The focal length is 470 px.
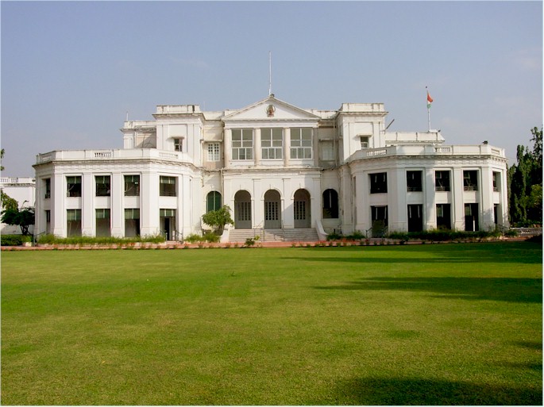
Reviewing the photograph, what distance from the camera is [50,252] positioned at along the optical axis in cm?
2800

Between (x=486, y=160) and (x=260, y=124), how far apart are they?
19668 millimetres

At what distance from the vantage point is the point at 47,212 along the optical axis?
3938 cm

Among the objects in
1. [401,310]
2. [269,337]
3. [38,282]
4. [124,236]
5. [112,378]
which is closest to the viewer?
[112,378]

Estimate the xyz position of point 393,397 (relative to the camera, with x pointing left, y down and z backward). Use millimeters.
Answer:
(-1258, 2014, -4832)

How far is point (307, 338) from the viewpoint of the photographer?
7.05 meters

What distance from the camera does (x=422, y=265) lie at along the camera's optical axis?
16.6 meters

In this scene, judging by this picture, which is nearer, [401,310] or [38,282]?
[401,310]

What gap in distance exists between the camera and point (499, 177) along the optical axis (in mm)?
39406

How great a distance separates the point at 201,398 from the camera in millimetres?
4918

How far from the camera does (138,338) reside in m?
7.20

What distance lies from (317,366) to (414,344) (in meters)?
1.66

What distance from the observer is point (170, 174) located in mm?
38625

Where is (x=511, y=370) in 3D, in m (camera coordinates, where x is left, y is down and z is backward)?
(-2.82, 1.97, -5.48)

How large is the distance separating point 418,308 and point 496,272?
6.28 meters

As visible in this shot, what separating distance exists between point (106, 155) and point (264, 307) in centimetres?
3194

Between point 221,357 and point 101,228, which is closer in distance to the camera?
point 221,357

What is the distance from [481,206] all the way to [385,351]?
115 feet

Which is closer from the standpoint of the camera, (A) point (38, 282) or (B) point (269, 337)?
(B) point (269, 337)

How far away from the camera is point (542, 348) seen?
20.6ft

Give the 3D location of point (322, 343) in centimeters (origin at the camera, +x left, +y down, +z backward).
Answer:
(-73, 203, -678)

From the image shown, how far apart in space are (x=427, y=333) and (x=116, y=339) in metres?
4.78

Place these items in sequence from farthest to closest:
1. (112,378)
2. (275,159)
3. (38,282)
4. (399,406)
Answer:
1. (275,159)
2. (38,282)
3. (112,378)
4. (399,406)
